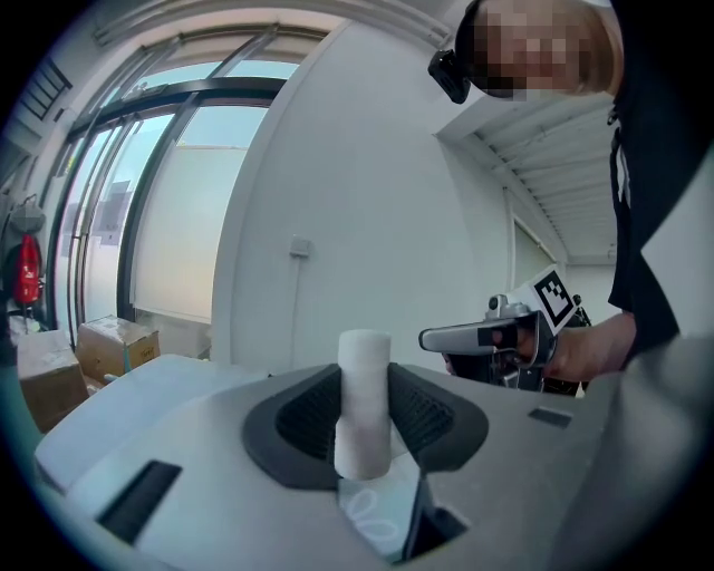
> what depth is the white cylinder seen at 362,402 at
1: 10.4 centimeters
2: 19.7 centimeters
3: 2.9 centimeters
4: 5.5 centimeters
1
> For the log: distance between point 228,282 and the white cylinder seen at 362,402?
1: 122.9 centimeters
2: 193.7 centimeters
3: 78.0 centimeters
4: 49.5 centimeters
3
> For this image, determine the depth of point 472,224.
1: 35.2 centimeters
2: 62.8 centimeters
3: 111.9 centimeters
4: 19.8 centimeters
3
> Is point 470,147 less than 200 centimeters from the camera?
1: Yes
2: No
1
